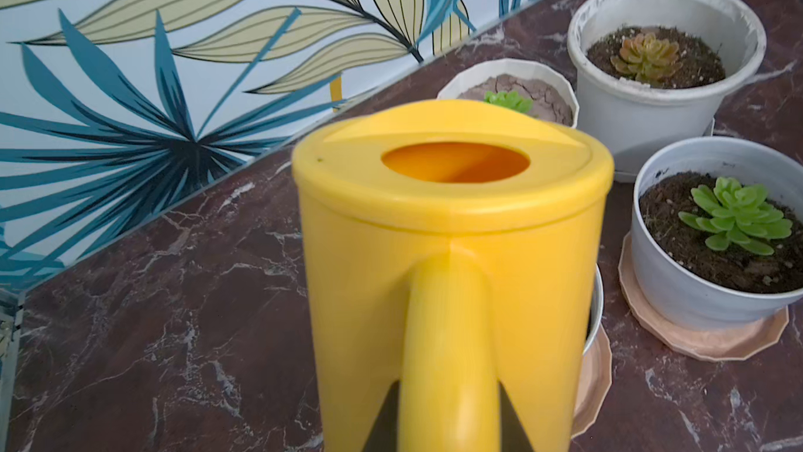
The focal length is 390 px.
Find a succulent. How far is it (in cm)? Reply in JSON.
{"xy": [747, 221], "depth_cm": 27.5}
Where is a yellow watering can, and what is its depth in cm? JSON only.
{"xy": [454, 194], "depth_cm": 8.3}
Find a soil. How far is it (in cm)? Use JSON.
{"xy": [739, 270], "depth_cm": 28.9}
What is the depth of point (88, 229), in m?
0.535
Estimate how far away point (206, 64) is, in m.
0.497
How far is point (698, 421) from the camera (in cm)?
31.7
